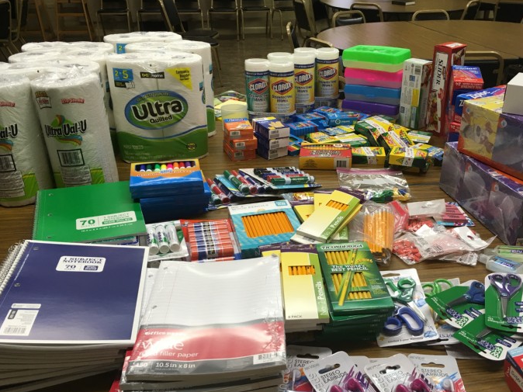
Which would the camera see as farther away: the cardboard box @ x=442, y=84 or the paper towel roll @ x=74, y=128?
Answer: The cardboard box
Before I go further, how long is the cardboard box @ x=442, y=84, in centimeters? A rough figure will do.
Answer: 26 cm
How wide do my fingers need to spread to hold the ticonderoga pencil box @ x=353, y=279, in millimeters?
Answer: 111 mm
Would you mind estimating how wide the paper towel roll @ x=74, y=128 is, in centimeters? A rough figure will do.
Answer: 15 cm
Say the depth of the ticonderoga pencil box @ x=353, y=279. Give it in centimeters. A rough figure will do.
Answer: 141 cm
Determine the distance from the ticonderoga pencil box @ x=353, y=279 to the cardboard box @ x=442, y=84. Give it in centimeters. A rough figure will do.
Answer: 93 cm
